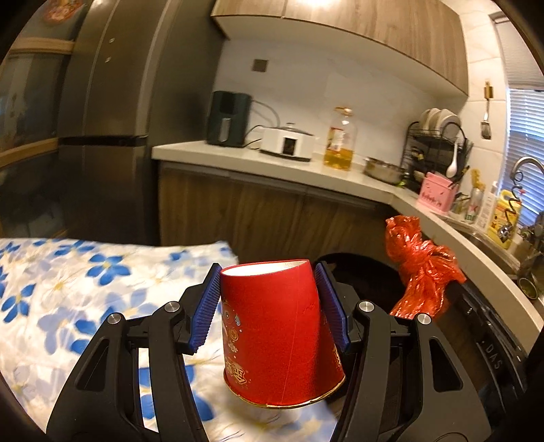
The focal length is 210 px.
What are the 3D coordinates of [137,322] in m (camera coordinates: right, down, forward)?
(-0.056, 0.045, 0.066)

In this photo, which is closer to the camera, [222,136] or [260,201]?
[260,201]

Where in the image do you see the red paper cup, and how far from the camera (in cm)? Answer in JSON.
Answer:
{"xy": [279, 333], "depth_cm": 8.9}

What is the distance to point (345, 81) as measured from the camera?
1.040 m

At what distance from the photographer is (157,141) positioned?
2.421 feet

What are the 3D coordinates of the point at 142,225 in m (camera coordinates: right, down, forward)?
(-0.532, 0.039, 0.748)

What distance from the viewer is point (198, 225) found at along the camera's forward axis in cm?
84.8

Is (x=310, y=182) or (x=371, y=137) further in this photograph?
(x=371, y=137)

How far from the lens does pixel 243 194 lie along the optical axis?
30.71 inches

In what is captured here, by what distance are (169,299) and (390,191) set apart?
787 mm

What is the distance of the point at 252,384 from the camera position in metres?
0.089

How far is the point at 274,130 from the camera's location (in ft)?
2.988

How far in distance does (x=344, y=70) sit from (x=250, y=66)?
600 millimetres

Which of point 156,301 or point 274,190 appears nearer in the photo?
point 156,301

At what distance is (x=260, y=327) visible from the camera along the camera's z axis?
3.55 inches

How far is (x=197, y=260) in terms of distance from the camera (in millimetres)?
409

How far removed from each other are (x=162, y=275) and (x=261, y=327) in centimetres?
32.0

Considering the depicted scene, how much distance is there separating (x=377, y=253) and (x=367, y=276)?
0.469m
